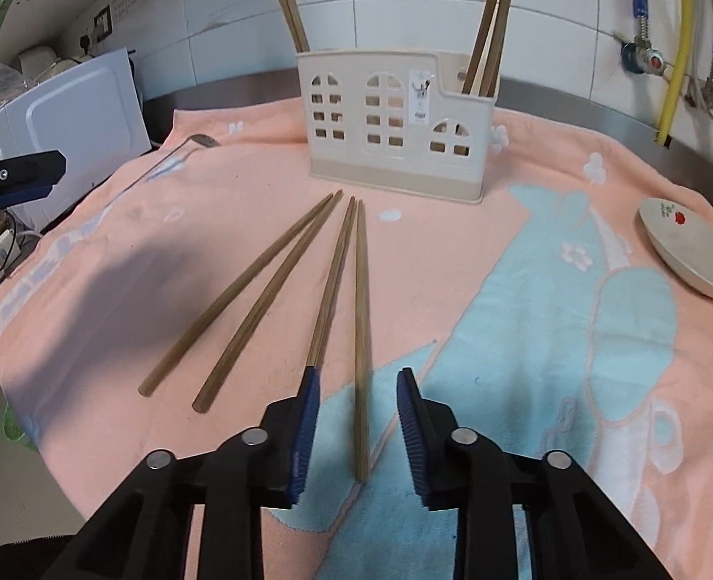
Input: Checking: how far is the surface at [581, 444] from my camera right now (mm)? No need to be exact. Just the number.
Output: 124
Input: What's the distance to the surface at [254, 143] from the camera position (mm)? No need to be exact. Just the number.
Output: 448
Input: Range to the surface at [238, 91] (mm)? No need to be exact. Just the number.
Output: 445
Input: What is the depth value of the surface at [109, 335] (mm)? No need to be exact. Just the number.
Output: 192
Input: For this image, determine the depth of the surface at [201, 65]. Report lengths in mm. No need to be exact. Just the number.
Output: 445
